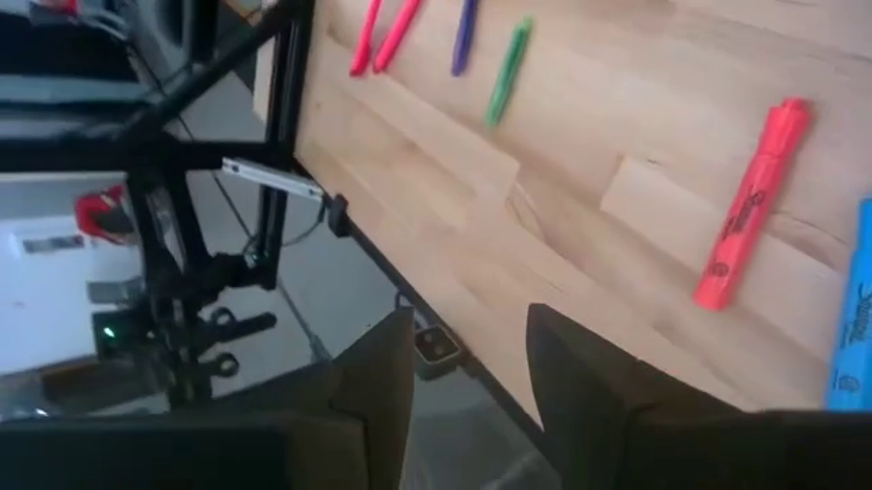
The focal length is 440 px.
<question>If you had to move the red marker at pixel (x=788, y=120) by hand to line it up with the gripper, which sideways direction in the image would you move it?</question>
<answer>Left.</answer>
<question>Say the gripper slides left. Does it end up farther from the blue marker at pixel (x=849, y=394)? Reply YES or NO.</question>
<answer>YES.</answer>
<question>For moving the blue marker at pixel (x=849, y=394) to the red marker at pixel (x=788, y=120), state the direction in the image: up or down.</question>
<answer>Up.</answer>
